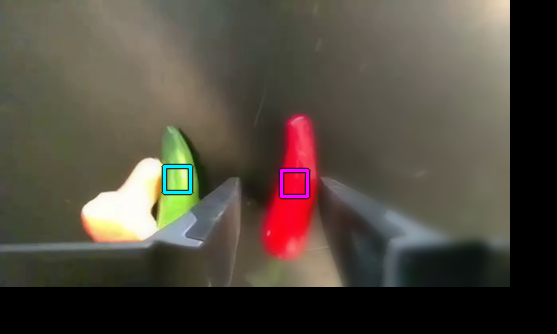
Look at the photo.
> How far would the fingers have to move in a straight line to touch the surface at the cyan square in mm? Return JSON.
{"result_mm": 45}
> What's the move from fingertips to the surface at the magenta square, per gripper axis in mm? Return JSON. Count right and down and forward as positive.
{"right_mm": 3, "down_mm": -5, "forward_mm": -5}
